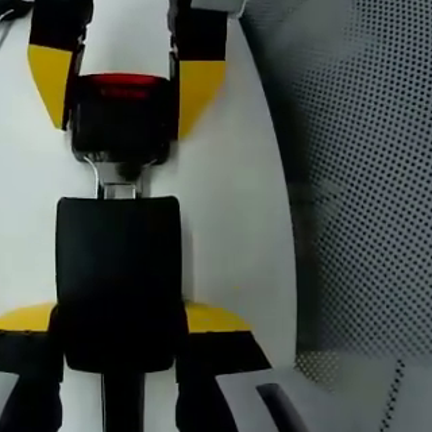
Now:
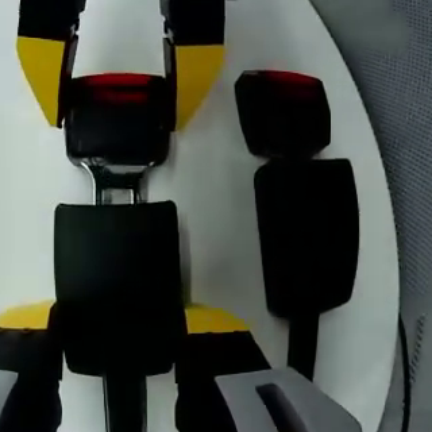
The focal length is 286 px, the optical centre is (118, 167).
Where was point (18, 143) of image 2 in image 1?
out of view
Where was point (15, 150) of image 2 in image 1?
out of view
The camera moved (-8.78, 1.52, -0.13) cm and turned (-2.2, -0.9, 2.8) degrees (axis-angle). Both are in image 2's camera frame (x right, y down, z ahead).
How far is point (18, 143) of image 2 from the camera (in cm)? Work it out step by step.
Match in image 1: out of view, so can't triangulate
Depth ≈ 15.6 cm
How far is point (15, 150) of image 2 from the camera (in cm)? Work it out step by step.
Match in image 1: out of view, so can't triangulate
Depth ≈ 15.5 cm
